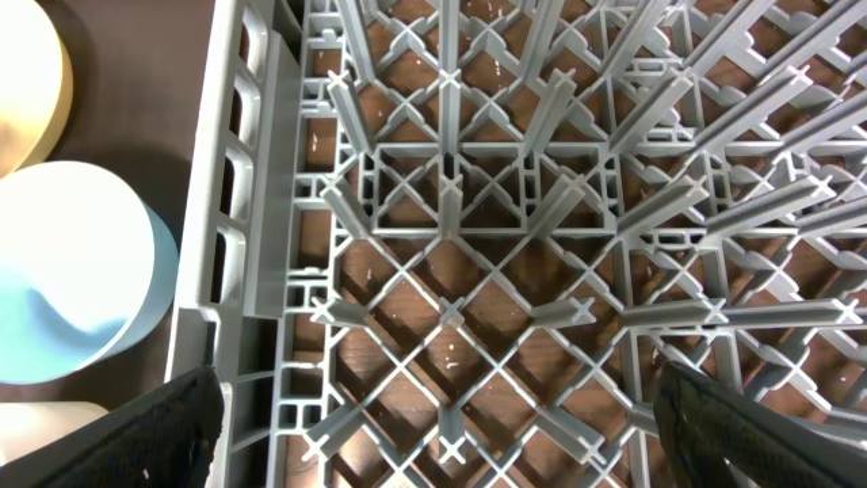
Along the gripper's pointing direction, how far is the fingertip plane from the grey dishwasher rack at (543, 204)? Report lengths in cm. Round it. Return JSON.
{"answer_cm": 14}

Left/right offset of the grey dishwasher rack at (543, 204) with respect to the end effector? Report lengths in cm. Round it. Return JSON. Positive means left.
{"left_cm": -6}

